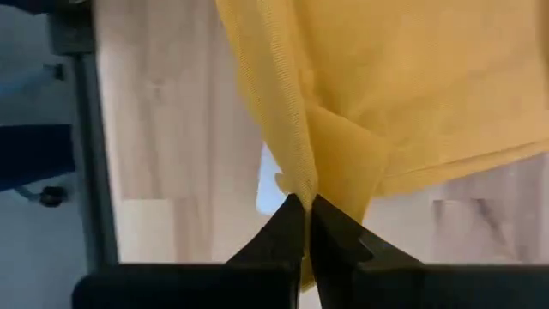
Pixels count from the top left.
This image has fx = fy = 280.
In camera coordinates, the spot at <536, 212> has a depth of 153 mm.
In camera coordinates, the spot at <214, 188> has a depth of 160 mm.
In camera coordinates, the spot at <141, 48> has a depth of 152 mm.
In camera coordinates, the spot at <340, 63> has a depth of 148 mm.
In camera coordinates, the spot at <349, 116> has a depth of 149 mm.
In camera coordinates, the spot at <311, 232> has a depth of 90 mm.
